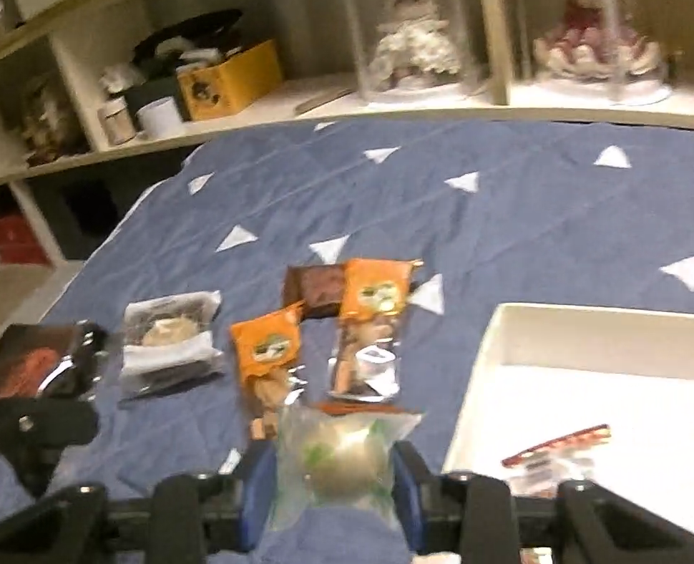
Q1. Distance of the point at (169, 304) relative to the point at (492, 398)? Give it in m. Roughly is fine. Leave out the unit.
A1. 0.26

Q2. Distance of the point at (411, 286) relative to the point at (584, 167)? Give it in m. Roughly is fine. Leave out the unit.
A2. 0.24

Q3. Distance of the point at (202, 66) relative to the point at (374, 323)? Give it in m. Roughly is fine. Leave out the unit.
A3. 0.64

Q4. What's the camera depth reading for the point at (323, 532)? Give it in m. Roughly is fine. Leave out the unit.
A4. 0.28

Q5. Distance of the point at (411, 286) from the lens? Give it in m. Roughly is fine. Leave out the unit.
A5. 0.42

